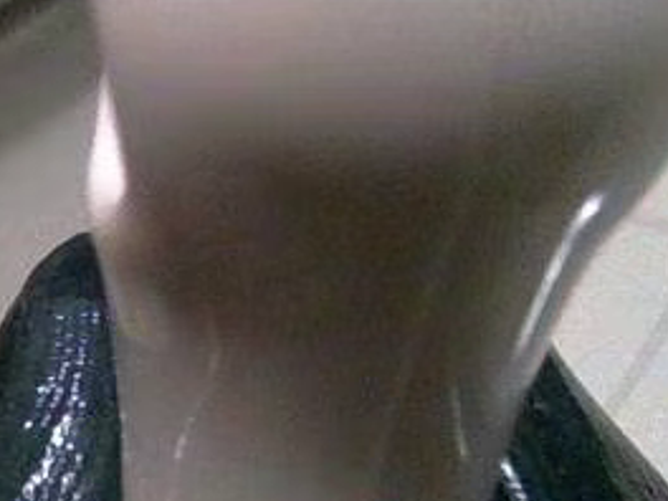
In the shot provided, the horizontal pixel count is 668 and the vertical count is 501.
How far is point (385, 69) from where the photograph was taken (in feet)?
0.229

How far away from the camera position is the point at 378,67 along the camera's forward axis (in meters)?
0.070

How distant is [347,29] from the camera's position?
0.226ft

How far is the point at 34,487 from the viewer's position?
2.29 inches

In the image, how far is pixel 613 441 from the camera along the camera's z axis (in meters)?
0.070

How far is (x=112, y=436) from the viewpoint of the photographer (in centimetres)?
6.3

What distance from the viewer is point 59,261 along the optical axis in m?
0.072
